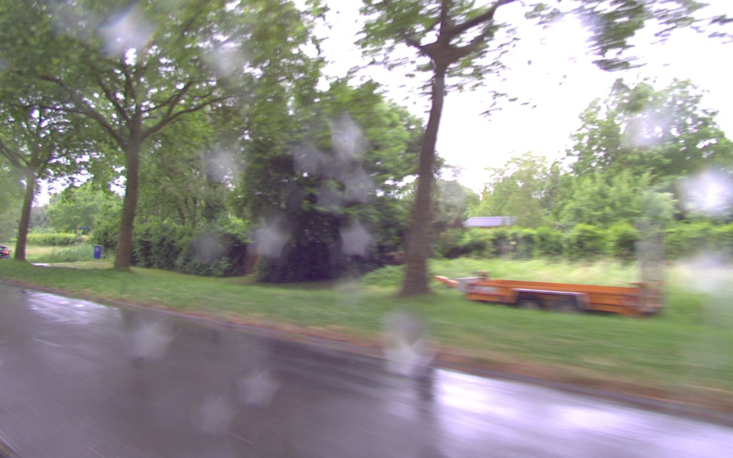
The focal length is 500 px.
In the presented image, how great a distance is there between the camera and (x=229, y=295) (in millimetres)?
9860

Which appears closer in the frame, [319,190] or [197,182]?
[319,190]

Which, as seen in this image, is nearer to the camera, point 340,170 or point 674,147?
point 340,170

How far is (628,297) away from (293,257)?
17.0 m

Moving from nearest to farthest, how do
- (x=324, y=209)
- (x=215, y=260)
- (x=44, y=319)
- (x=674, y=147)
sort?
(x=44, y=319) < (x=324, y=209) < (x=215, y=260) < (x=674, y=147)

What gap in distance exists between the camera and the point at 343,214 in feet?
69.2

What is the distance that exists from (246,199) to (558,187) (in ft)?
153

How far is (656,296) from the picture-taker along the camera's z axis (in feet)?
41.0

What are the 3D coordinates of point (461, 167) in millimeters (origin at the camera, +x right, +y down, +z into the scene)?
(4894, -3121, 26216)

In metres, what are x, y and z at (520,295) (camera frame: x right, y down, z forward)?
(4.14, 1.74, 13.64)

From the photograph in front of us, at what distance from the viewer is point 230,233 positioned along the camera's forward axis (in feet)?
103

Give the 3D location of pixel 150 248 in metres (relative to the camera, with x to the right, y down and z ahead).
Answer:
(-17.15, 1.53, 39.48)

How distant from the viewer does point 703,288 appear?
1394 cm

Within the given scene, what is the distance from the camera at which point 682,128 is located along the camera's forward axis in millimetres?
49977

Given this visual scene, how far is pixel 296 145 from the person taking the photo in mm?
23751

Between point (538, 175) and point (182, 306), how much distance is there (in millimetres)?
33365

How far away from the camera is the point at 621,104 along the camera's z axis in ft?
40.4

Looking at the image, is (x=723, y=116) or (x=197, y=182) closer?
(x=197, y=182)

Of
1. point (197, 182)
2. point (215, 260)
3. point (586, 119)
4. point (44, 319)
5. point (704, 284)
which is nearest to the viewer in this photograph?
point (44, 319)

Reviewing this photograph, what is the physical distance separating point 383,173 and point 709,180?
133 ft

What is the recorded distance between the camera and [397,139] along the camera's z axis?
91.0 feet

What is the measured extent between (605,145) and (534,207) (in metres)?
14.8

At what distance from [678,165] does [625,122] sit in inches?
293
